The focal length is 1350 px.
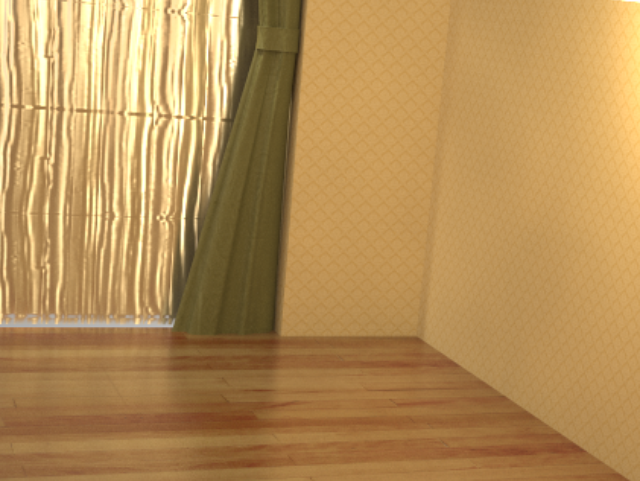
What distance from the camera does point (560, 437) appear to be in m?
4.11

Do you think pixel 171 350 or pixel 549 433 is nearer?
pixel 549 433

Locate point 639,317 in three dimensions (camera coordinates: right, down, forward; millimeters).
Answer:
(902, 216, 3744)

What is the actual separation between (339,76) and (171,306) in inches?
41.8

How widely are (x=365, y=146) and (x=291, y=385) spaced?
105 centimetres

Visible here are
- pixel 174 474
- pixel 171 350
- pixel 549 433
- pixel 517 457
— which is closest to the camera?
pixel 174 474

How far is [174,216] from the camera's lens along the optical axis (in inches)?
199

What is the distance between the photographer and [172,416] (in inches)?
159

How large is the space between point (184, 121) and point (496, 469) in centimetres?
191

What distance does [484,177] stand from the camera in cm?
473

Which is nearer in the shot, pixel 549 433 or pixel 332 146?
pixel 549 433

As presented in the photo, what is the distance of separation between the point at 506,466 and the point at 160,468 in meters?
0.98

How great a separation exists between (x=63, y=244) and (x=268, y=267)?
0.74 metres

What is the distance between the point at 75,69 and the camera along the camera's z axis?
15.9 feet

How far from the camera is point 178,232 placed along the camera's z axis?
200 inches

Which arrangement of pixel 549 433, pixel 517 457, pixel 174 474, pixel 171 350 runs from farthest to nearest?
pixel 171 350 > pixel 549 433 > pixel 517 457 > pixel 174 474

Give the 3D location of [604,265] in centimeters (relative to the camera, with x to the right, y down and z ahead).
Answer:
(84, 7, 393)

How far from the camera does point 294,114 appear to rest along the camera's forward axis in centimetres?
499

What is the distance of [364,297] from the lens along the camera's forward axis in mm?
5165

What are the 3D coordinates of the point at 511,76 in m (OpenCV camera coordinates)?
(0.65, -0.55, 4.55)

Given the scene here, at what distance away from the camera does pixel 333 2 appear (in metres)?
4.90

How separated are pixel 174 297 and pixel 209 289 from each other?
0.19 m

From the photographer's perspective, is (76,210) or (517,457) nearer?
(517,457)
